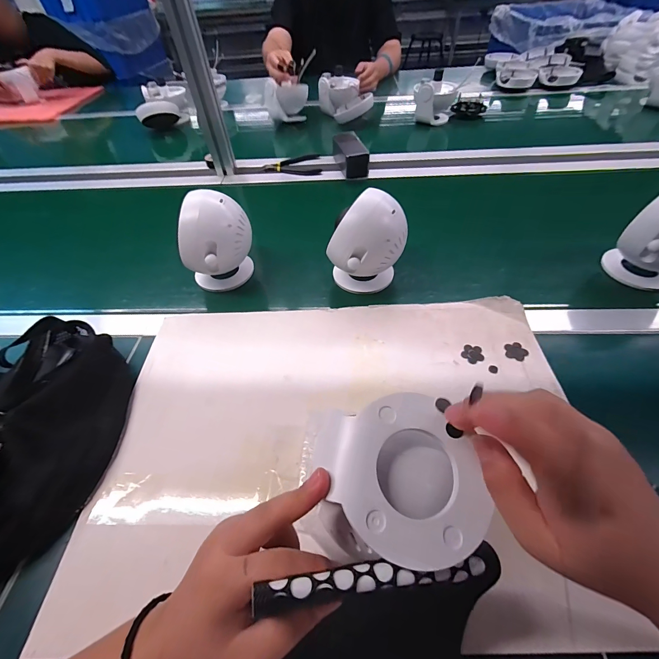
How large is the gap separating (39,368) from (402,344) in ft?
1.320

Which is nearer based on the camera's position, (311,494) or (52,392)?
(311,494)

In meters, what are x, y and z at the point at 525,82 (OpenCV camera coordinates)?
(0.614, -0.775, 1.017)

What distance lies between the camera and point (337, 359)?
1.310 ft

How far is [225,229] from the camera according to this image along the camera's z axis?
43.2 centimetres

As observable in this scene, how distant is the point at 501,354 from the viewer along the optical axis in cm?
39.6

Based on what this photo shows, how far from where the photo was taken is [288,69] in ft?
2.893

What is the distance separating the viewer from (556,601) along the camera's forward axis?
0.246m

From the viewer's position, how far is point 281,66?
86.5 cm

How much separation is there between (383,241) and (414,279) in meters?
0.113

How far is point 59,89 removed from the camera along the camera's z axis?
1282 mm

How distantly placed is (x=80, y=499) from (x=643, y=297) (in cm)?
75.4

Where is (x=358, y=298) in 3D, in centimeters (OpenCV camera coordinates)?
(4.3, -4.6, 48.5)

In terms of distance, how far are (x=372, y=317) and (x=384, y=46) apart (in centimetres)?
131.4

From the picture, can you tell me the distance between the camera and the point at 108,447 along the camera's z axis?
1.122ft

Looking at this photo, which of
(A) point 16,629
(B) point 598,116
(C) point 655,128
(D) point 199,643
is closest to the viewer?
(D) point 199,643

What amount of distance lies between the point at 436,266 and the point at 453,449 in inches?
14.90

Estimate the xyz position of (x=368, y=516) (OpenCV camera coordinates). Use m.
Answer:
(0.021, 0.101, 0.176)

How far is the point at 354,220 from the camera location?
0.401 m

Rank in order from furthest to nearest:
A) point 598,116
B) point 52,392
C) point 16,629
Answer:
1. point 598,116
2. point 52,392
3. point 16,629

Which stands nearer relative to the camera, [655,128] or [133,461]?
[133,461]

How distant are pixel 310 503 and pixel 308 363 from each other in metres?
0.223

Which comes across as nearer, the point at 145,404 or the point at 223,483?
the point at 223,483
